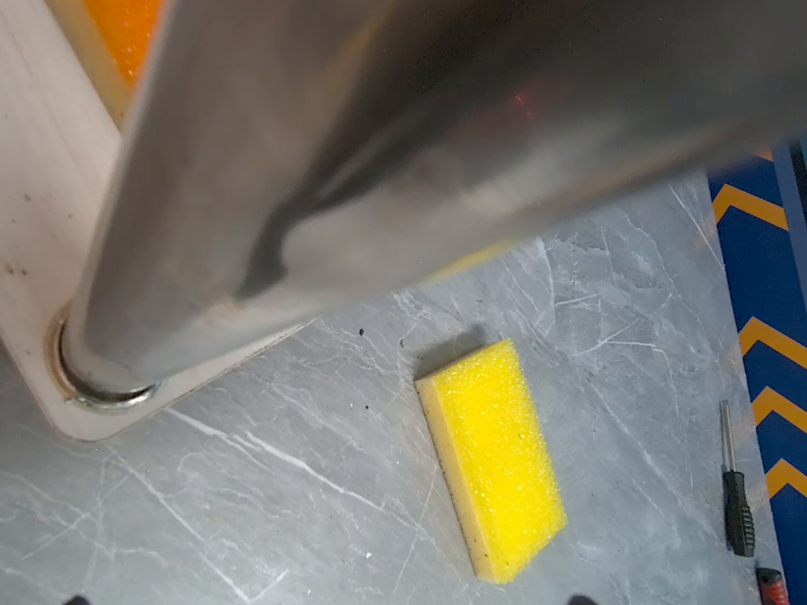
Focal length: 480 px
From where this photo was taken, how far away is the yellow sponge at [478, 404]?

28.2 cm

